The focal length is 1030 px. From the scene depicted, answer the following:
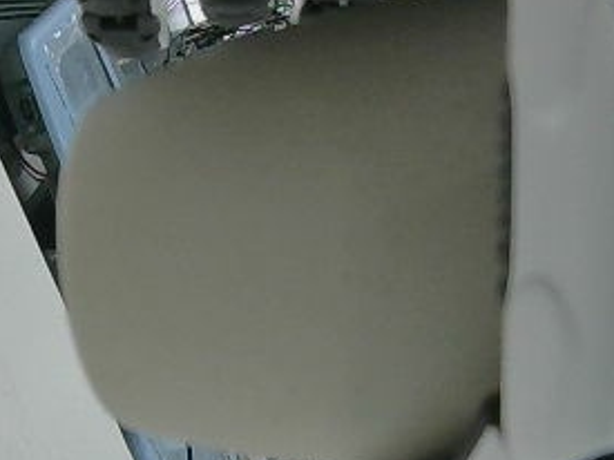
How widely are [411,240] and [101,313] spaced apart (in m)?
0.040

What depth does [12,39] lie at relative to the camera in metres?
0.704

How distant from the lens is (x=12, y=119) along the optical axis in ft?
2.082

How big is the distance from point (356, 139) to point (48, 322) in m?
0.462

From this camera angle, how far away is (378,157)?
0.105 meters

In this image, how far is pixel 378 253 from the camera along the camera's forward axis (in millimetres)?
105

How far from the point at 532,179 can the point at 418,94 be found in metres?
0.027

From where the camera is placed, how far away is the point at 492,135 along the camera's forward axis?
0.337 feet

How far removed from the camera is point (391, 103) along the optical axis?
106 millimetres

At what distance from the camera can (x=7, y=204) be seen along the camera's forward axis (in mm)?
542

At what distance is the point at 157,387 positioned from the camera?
0.122 meters

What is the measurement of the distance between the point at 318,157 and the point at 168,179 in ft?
0.060

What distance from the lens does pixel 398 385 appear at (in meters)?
0.107

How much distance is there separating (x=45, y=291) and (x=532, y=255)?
0.497m

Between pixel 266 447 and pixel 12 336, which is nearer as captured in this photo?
pixel 266 447

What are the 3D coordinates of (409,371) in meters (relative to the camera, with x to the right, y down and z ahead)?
(0.010, 0.015, 0.106)

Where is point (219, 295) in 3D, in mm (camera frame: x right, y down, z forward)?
(-10, 7, 112)

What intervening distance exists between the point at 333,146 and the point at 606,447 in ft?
0.136

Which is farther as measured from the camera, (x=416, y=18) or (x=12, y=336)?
(x=12, y=336)

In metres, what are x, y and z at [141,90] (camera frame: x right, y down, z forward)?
(-0.020, -0.017, 0.123)
